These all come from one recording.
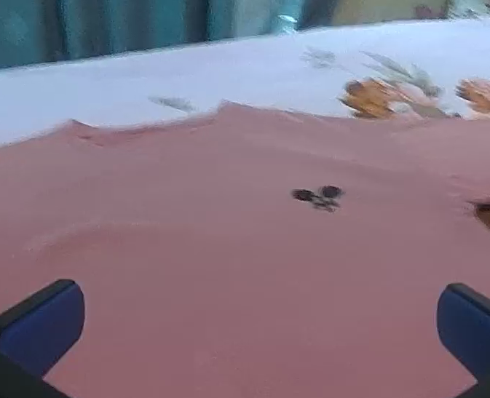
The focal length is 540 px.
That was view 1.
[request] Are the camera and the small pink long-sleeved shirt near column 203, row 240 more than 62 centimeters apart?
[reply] no
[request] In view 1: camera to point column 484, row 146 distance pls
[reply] 57.0 centimeters
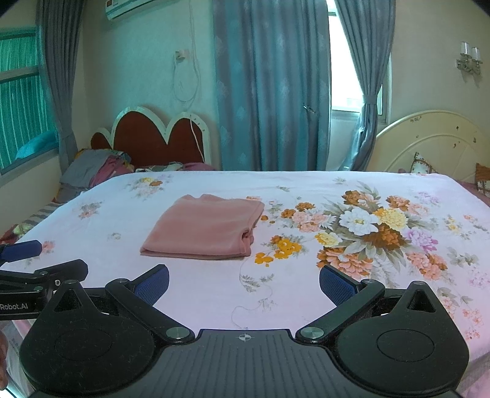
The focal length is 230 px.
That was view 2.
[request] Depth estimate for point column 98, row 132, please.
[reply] 198.3 centimeters
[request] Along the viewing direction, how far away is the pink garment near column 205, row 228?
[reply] 54.7 centimeters
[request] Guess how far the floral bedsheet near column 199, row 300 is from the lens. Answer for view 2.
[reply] 38.0 centimeters
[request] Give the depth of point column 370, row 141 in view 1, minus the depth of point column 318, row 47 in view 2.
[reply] -67.3 centimeters
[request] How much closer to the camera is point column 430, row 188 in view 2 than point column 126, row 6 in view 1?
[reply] 76.8 centimeters
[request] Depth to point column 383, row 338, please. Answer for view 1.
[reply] 33.1 centimeters
